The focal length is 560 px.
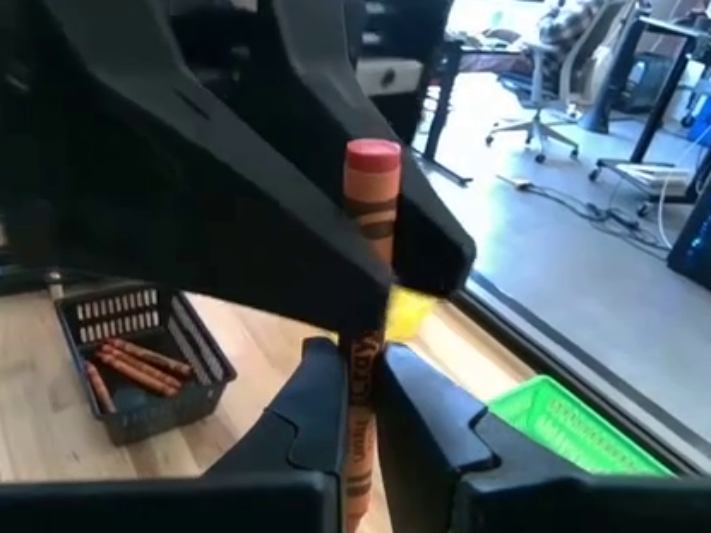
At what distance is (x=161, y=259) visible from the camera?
98 mm

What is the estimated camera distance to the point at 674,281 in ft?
9.164

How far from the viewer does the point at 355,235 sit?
0.259 ft

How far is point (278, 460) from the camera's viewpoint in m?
0.061

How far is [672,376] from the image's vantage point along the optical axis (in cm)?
213.3

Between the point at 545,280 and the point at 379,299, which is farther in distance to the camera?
the point at 545,280

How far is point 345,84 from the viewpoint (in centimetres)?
11.4

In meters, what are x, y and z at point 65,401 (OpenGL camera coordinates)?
(-0.246, -0.115, -0.453)

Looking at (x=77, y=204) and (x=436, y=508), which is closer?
(x=436, y=508)

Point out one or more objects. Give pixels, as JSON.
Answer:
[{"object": "black mesh bin", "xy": [139, 364]}]

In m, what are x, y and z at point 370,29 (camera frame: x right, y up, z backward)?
(0.004, 0.071, -0.167)

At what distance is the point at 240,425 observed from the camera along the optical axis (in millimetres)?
469

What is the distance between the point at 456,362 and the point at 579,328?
1.882 m

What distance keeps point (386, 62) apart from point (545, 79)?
4196mm

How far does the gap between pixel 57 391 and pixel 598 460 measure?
46.3 cm

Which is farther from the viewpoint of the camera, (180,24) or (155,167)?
(180,24)

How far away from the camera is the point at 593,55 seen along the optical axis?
3.843 m

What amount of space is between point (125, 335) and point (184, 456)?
0.153 meters
